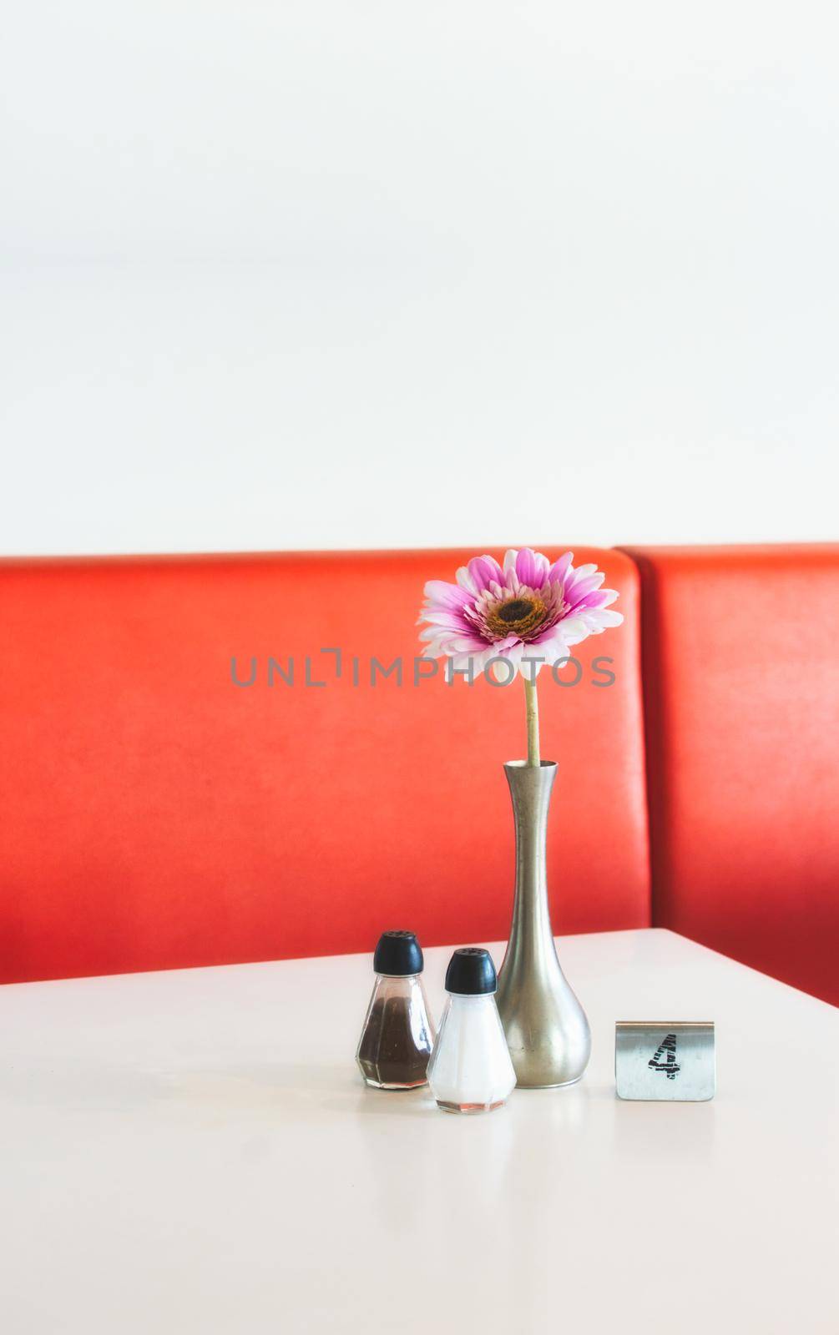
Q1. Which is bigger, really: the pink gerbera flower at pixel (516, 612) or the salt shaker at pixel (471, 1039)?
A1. The pink gerbera flower

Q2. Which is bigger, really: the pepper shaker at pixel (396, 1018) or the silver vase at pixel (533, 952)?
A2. The silver vase

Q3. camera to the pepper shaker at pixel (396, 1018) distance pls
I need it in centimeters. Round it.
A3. 108cm

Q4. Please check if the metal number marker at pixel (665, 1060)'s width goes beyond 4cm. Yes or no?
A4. Yes

